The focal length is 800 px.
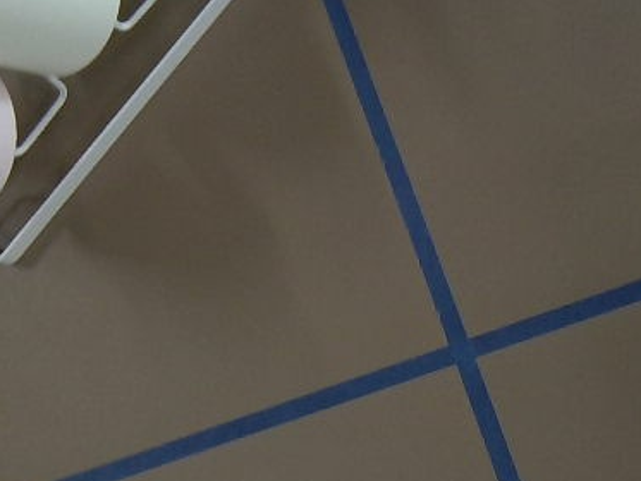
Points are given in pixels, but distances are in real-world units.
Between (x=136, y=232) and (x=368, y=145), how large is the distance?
12.8 centimetres

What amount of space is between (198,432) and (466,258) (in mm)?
159

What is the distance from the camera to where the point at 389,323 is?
39.4 cm

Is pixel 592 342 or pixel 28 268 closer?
pixel 592 342

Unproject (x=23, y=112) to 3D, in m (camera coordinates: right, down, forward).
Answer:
(-0.156, -0.067, 0.435)

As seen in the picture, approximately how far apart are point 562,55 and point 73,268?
0.896 ft

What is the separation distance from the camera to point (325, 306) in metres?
0.400

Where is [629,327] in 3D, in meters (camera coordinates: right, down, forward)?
(0.149, 0.042, 0.375)

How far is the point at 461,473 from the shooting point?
380 millimetres

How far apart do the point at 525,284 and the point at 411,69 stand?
12.4cm

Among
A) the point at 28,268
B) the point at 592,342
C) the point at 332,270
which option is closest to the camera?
the point at 592,342

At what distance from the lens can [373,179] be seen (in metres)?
0.404

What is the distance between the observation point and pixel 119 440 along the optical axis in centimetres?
41.0

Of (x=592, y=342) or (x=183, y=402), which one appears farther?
(x=183, y=402)

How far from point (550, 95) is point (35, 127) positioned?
0.267 m

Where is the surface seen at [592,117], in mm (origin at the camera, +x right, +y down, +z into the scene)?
(135, -61, 390)

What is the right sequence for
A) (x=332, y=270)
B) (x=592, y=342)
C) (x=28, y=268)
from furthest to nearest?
(x=28, y=268) → (x=332, y=270) → (x=592, y=342)

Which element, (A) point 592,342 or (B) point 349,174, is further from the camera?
(B) point 349,174

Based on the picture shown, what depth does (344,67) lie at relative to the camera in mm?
414

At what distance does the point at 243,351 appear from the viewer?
15.93 inches

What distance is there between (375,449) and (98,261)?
17.1 cm

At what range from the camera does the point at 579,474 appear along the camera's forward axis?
37.1cm

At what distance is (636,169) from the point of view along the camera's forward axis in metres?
0.383
